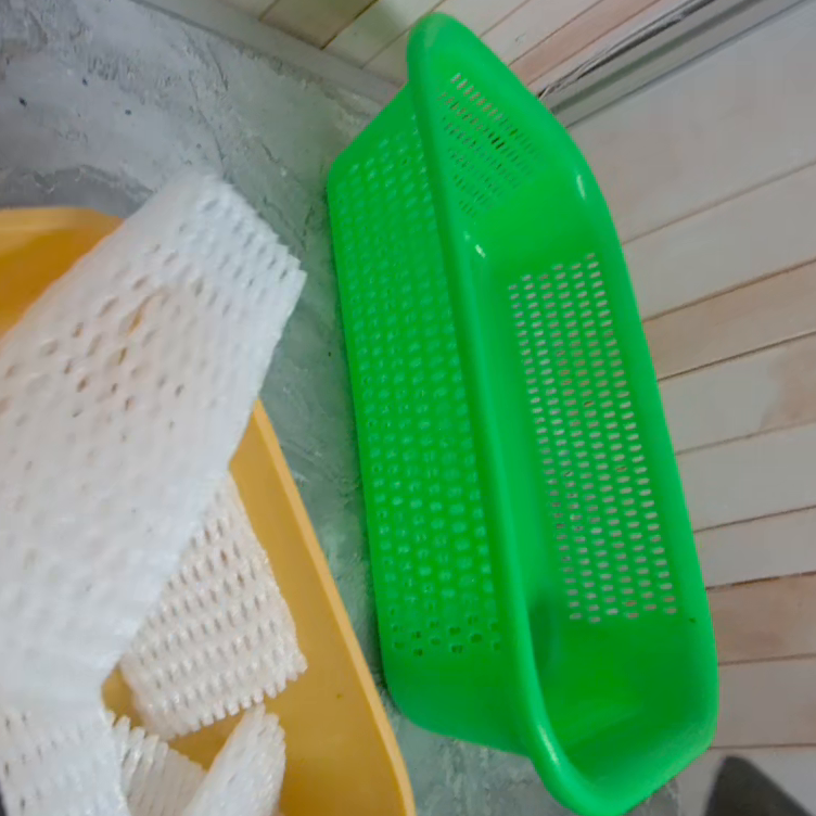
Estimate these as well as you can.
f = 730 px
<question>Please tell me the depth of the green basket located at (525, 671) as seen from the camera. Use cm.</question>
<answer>27.1</answer>
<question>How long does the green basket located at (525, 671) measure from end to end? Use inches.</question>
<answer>13.3</answer>
